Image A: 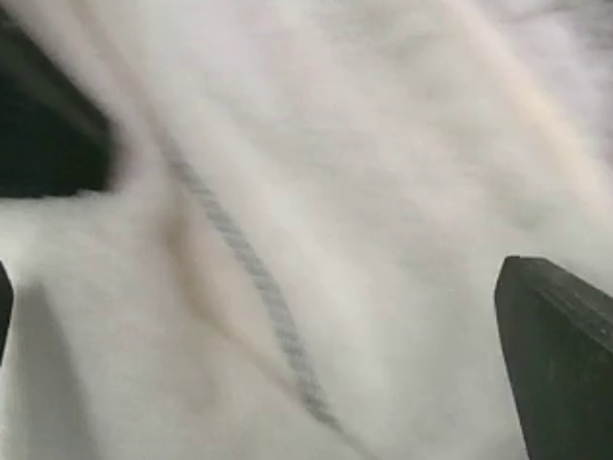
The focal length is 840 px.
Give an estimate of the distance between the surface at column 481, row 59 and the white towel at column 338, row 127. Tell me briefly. Best guess: 0.033 metres.
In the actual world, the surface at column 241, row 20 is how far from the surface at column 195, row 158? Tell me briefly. approx 0.032 metres
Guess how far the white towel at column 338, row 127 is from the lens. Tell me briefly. 0.178 metres from the camera.
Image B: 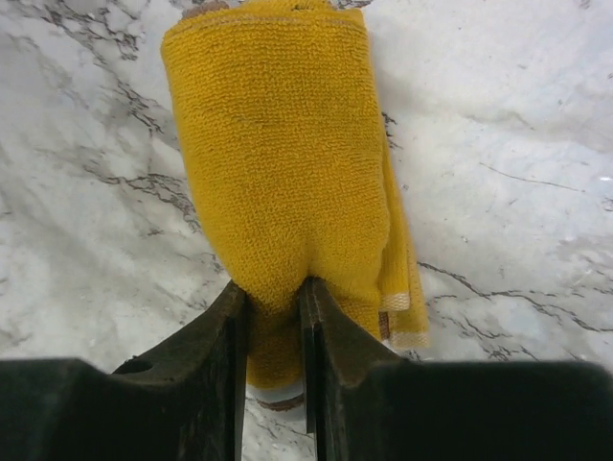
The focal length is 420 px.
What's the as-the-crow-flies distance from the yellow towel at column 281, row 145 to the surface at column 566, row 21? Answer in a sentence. They're about 0.120 metres apart.
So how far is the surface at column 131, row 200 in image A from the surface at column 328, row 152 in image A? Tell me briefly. Around 0.047 metres.
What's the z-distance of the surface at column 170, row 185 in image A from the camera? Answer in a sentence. The surface at column 170, row 185 in image A sits about 0.190 metres away.
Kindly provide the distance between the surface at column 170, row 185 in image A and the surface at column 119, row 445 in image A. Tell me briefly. About 0.058 metres, straight-line.
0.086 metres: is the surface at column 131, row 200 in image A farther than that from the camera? Yep.
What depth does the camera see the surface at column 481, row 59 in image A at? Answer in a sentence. Its depth is about 0.174 metres.
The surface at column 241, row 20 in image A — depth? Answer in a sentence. The camera is 0.185 metres from the surface at column 241, row 20 in image A.
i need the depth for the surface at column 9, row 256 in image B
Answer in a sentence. The surface at column 9, row 256 in image B sits about 0.205 metres away.
